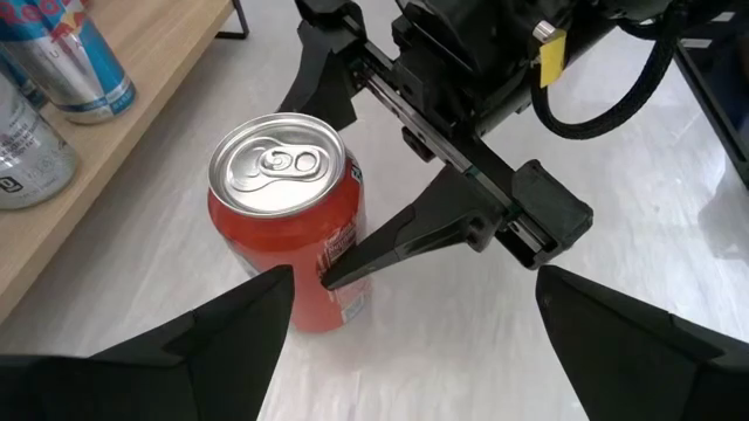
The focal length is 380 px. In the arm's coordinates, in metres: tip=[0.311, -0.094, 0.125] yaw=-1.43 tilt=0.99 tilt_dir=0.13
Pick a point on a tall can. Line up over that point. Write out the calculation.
Tall can: at (38, 157)
Where the gripper would land: (392, 386)
Gap right in the picture ≈ -0.204 m
Gap up in the picture ≈ 0.106 m
Picture right, in the arm's axes = (cos(yaw), sin(yaw)) = (cos(-1.43), sin(-1.43)) = (0.140, -0.990)
Picture up, in the arm's axes = (-sin(yaw), cos(yaw)) = (0.990, 0.140)
Move = gap right × picture right + gap up × picture up = -0.204 × (0.140, -0.990) + 0.106 × (0.990, 0.140) = (0.076, 0.217) m
Target = tip + move = (0.311, -0.094) + (0.076, 0.217) = (0.387, 0.123) m
Length of the move = √(0.076² + 0.217²) = 0.230 m
Already lined up (within 0.02 m)? 0.230 ≥ 0.02, so no
